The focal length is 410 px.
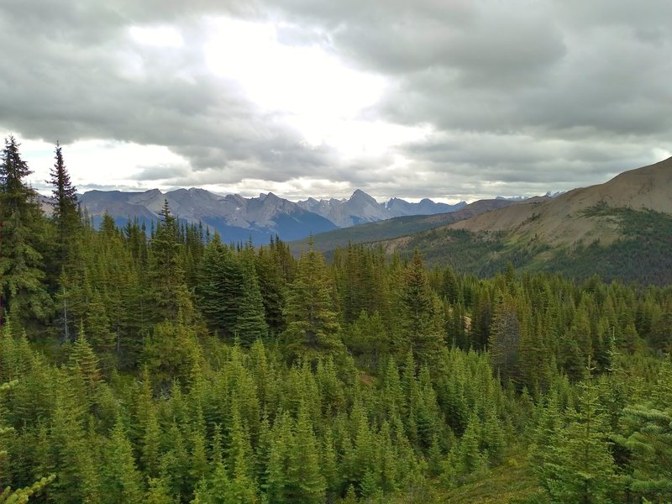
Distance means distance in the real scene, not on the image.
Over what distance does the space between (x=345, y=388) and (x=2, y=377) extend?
1081 inches

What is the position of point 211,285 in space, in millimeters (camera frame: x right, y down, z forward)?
(-17034, 4531, 55312)

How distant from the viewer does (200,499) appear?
20766 millimetres

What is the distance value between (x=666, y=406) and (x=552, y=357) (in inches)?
2338

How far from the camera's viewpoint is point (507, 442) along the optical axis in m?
39.4

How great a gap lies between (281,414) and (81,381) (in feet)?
51.3

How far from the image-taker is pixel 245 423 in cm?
2758

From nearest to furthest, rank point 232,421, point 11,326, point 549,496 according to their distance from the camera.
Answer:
point 549,496 → point 232,421 → point 11,326

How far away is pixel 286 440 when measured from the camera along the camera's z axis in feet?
79.4

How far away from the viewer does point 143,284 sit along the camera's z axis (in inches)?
1914

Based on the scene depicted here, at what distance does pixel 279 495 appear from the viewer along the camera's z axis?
22469mm

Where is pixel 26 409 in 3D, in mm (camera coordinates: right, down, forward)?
(-20586, 10475, 26938)

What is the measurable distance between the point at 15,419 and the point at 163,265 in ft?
65.5

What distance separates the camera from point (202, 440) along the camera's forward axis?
2478 cm

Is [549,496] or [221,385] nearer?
[549,496]

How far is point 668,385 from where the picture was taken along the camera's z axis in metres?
15.6

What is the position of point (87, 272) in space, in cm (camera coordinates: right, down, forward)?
(-2886, 239, 4709)

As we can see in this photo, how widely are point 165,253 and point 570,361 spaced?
2903 inches

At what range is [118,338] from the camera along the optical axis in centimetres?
4256

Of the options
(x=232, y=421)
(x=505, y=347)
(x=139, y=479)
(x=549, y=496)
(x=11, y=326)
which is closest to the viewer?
(x=549, y=496)

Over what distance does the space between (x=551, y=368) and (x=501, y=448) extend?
120 ft

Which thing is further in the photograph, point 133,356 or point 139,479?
point 133,356

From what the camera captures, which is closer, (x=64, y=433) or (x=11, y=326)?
(x=64, y=433)
